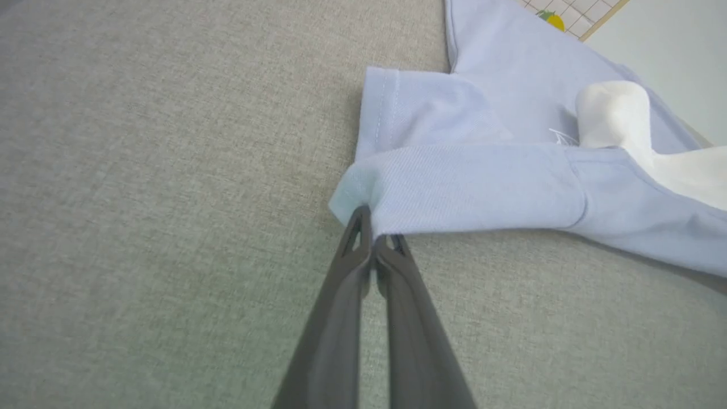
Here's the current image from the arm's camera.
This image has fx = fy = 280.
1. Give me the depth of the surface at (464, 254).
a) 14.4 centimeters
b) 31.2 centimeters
a
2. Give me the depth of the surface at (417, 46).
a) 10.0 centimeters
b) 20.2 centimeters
b
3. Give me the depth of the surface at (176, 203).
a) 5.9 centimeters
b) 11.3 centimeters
b
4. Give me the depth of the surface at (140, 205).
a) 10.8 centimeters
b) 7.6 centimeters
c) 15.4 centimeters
a
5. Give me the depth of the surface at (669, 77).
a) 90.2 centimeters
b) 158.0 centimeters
a
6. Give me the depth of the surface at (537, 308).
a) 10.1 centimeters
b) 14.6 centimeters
b
